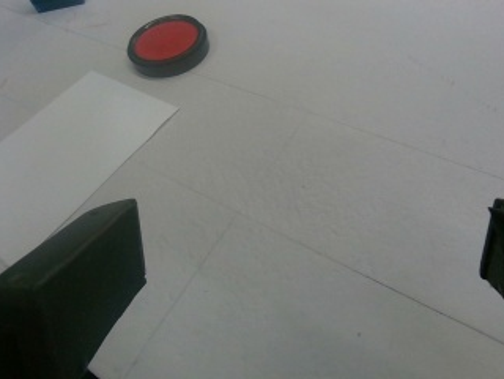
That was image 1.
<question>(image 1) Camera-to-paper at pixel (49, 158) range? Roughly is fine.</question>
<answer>Approximately 26 cm.</answer>
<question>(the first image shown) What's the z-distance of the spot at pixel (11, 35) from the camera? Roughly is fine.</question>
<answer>Roughly 36 cm.</answer>
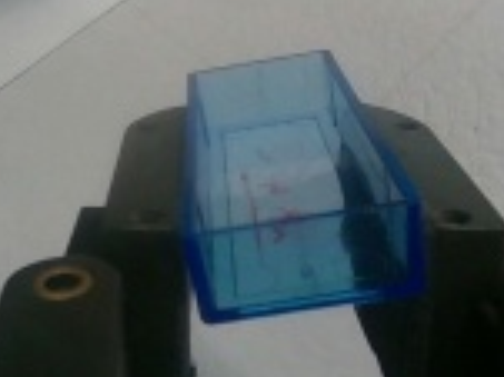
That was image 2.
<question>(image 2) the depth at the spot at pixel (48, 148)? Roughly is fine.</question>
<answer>I'd estimate 22 cm.</answer>
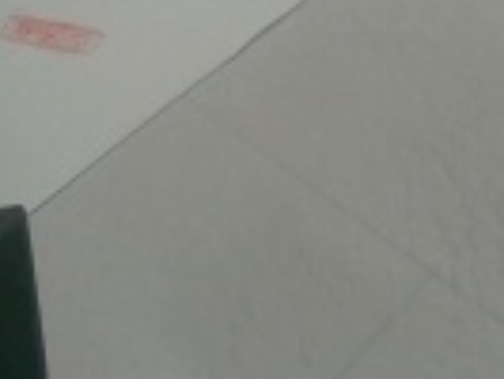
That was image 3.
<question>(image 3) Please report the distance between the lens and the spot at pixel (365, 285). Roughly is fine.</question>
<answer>It's 20 cm away.</answer>
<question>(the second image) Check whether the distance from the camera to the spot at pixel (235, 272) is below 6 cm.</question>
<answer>no</answer>
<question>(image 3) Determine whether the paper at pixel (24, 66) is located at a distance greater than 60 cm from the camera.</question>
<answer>no</answer>
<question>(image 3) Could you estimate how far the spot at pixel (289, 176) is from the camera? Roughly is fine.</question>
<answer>22 cm from the camera.</answer>
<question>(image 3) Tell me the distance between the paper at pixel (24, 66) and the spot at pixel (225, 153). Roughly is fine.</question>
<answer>Just about 8 cm.</answer>
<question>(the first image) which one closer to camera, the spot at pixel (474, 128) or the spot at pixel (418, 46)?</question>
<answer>The spot at pixel (474, 128) is nearer.</answer>
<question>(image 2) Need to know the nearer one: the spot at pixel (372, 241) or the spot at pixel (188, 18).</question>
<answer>The spot at pixel (372, 241) is closer to the camera.</answer>
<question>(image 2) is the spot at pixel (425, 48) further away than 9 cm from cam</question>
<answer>yes</answer>
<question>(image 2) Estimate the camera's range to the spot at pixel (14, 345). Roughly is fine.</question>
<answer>About 6 cm.</answer>
